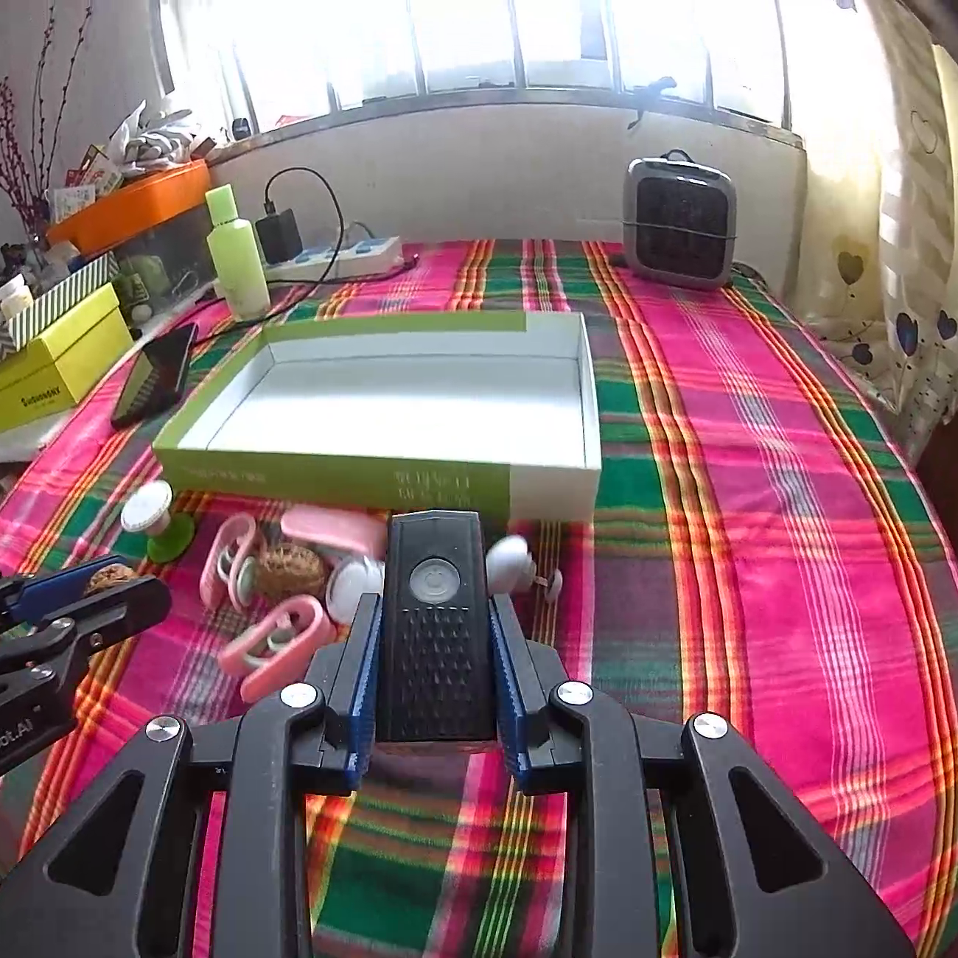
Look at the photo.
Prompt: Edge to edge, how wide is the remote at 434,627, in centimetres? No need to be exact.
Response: 3 centimetres

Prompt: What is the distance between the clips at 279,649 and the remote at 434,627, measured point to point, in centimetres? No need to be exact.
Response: 8 centimetres

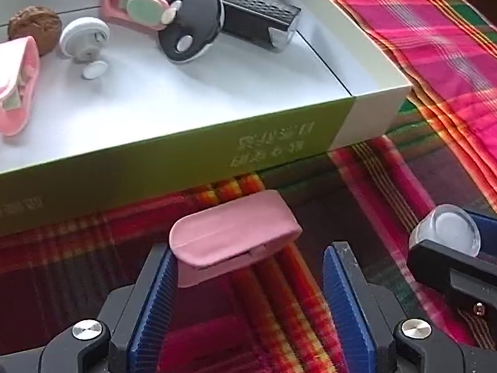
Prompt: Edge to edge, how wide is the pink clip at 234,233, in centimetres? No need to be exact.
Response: 2 centimetres

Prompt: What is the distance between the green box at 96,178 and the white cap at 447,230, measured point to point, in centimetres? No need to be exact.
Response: 13 centimetres

